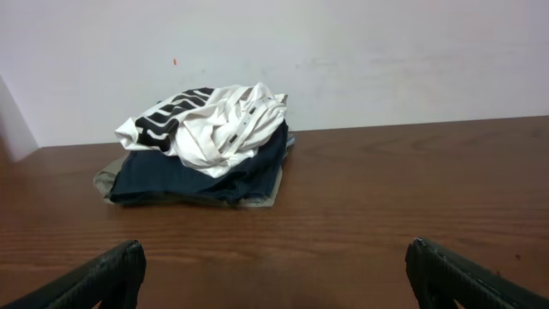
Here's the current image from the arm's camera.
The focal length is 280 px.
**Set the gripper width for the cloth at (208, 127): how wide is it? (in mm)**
234 mm

